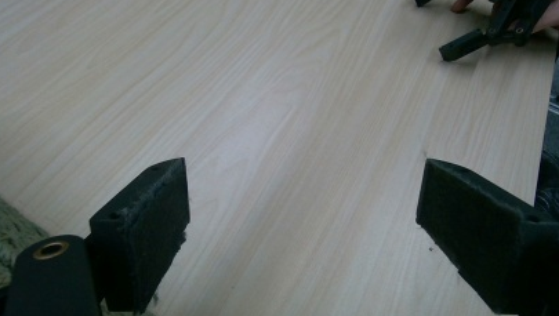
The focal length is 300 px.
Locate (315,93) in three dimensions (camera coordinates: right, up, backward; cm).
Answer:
(3.5, 6.5, -29.8)

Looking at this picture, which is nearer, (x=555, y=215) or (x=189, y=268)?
(x=189, y=268)

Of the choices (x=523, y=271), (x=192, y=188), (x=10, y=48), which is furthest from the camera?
(x=10, y=48)

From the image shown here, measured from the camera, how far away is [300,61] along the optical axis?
317 mm

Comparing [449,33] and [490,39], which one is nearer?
[490,39]

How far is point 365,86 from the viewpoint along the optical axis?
0.309m

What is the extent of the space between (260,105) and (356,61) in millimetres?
123

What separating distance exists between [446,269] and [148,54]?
1.096 feet

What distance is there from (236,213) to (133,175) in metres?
0.090

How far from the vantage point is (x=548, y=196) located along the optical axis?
13.31 inches

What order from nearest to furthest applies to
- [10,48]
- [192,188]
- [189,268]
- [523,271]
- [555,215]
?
[523,271], [189,268], [192,188], [10,48], [555,215]

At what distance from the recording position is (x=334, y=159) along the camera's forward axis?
266 mm

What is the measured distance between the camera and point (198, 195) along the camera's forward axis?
240 mm

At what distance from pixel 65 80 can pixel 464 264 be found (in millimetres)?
339

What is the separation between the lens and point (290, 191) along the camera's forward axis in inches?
9.79

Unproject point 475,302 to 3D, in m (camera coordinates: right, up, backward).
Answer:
(0.146, -0.108, -0.223)

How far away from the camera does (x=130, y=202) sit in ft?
0.225

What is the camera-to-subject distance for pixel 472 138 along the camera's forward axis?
291 millimetres

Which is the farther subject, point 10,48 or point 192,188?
point 10,48

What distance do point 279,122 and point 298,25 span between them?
0.137m

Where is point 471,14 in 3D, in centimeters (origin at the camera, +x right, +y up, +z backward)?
(24.5, 18.4, -38.0)

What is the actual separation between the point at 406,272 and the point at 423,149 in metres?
0.114

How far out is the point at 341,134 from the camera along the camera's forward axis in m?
0.279
